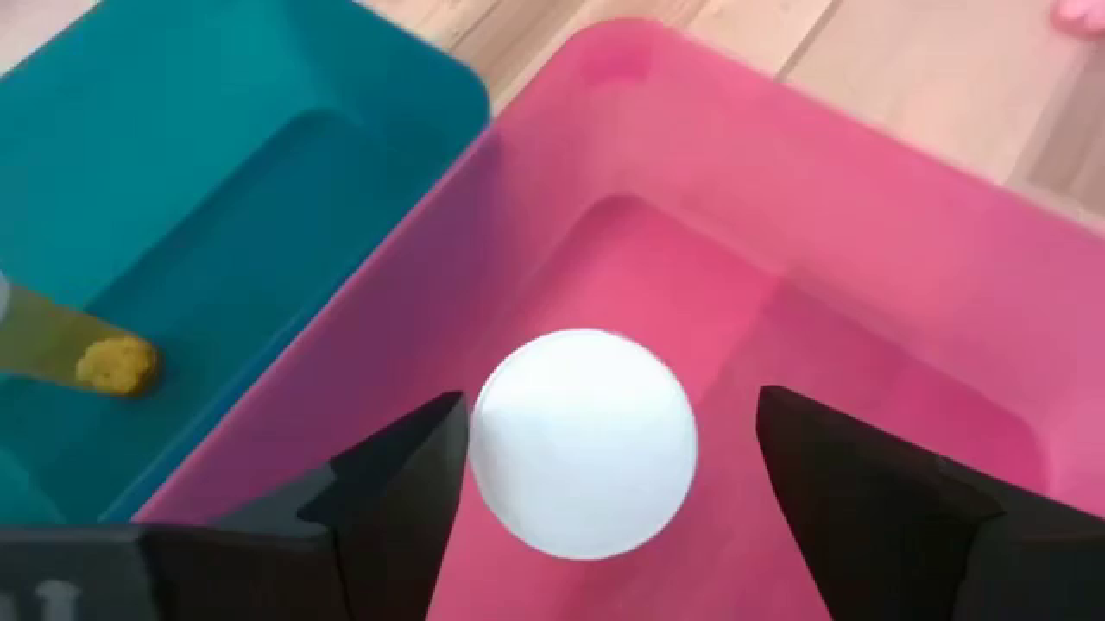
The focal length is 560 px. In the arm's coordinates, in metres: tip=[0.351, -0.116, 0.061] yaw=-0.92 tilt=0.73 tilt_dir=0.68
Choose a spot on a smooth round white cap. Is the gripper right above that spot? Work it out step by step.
Smooth round white cap: at (584, 444)
Spot straight below the gripper: (609, 413)
Error right in the picture: about -0.005 m
Error up in the picture: about -0.006 m
Picture right, in the arm's axes = (cos(yaw), sin(yaw)) = (cos(-0.92), sin(-0.92)) = (0.606, -0.796)
Picture up, in the arm's axes = (-sin(yaw), cos(yaw)) = (0.796, 0.606)
Move = error right * picture right + error up * picture up = -0.005 * (0.606, -0.796) + (-0.006) * (0.796, 0.606) = (-0.008, 0.000) m
Goal = tip + move = (0.351, -0.116) + (-0.008, 0.000) = (0.343, -0.116) m
Distance to move = sqrt((-0.008)^2 + 0.000^2) = 0.008 m
Lined up (within 0.02 m)? 0.008 < 0.02, so yes
